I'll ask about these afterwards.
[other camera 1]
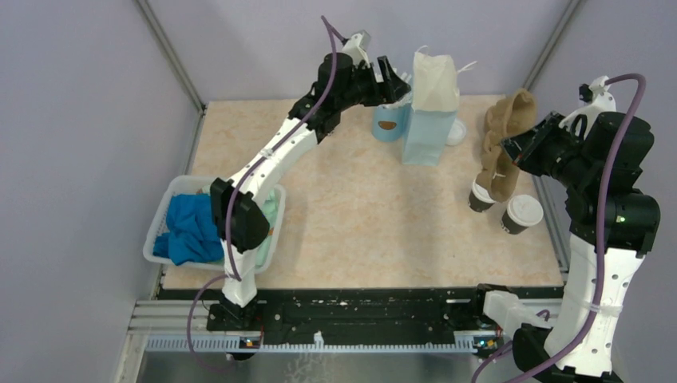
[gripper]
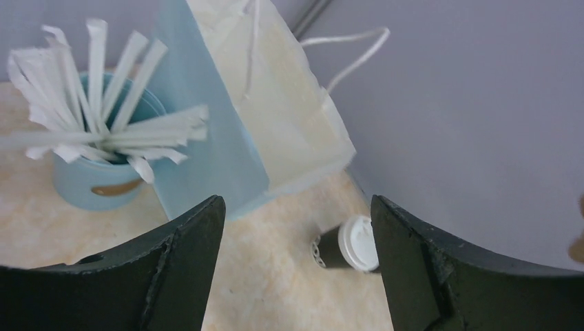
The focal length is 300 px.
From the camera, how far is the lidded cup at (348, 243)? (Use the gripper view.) 47.1 centimeters
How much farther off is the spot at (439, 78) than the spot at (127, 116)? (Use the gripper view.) 23.7 centimeters
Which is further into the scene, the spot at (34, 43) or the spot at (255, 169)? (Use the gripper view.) the spot at (34, 43)
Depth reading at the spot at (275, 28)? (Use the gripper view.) 32.4 centimeters
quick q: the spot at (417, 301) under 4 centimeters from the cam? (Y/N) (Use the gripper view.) N
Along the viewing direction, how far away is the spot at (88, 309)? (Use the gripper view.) 5.4 centimeters
